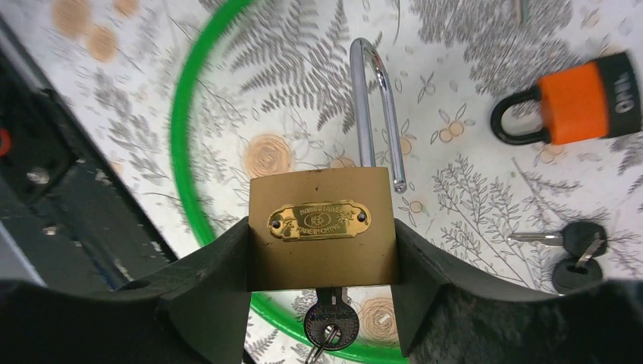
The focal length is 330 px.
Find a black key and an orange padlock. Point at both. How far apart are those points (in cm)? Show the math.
Black key: pixel (572, 278), depth: about 19.9 cm
Orange padlock: pixel (588, 96), depth: about 18.1 cm
Gap in the image plane: about 10.7 cm
Depth gap = 19.9 - 18.1 = 1.8 cm
Straight-line distance = sqrt(gap in the image plane^2 + depth gap^2) = sqrt(10.7^2 + 1.8^2) = 10.9 cm
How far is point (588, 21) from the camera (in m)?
0.20
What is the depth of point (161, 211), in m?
0.27
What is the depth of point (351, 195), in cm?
12.3
